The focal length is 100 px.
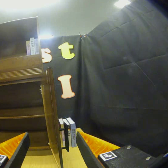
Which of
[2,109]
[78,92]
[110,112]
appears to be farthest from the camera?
[78,92]

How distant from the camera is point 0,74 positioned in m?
0.371

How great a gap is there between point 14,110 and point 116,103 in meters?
0.809

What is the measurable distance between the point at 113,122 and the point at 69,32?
1557 millimetres

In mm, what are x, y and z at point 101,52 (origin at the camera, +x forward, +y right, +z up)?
(995, 207, 379)

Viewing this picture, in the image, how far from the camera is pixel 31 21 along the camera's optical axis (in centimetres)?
51.8

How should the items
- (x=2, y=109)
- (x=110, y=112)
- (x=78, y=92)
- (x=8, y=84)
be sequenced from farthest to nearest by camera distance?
(x=78, y=92)
(x=110, y=112)
(x=2, y=109)
(x=8, y=84)

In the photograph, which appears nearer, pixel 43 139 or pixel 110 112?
pixel 43 139

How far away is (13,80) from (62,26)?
142.9 centimetres

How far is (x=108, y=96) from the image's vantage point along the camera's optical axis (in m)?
0.867

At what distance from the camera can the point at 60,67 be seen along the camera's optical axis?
1190 millimetres

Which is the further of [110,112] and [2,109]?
[110,112]

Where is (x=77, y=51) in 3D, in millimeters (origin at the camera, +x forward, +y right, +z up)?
(1330, -60, 533)

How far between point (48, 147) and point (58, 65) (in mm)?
1046

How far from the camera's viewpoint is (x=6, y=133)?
545mm

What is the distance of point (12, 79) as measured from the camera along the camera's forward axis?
0.400m

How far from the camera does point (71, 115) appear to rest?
1.140 meters

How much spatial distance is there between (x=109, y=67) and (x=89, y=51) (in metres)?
0.441

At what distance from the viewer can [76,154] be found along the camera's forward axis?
484 mm

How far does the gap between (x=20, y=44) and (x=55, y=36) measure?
28.36 inches

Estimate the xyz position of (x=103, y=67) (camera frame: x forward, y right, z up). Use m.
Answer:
(0.967, 0.202, 0.182)

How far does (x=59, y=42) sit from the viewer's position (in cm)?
128.5

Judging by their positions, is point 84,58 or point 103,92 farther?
point 84,58
